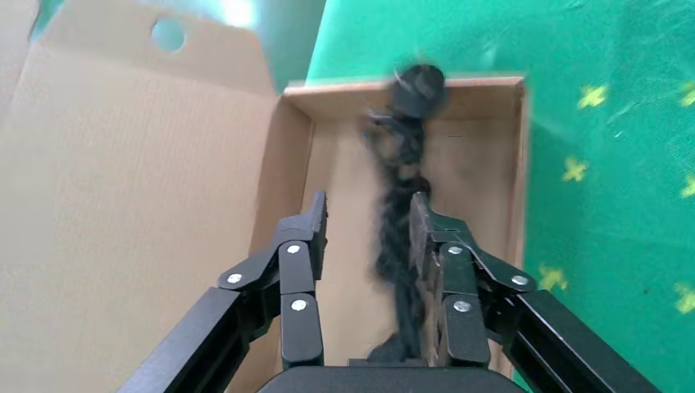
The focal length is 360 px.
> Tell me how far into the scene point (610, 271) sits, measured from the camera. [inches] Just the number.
8.1
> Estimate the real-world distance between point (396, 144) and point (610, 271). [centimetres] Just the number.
14.6
